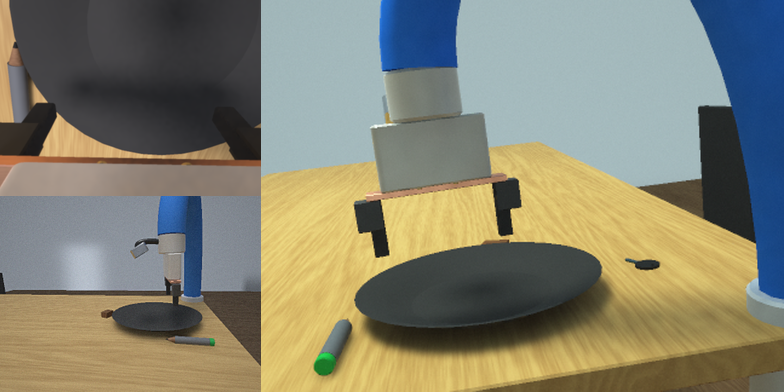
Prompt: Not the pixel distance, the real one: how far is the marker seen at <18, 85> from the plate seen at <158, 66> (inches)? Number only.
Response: 5.3

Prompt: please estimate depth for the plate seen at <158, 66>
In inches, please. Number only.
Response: 7.9

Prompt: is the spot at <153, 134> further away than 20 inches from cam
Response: no

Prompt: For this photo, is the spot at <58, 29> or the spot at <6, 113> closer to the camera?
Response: spot at <58, 29>

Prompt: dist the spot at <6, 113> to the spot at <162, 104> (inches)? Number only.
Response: 6.8

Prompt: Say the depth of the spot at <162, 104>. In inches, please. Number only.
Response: 8.8

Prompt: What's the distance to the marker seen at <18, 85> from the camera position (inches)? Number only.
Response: 7.6

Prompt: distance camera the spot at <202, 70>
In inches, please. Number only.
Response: 8.1

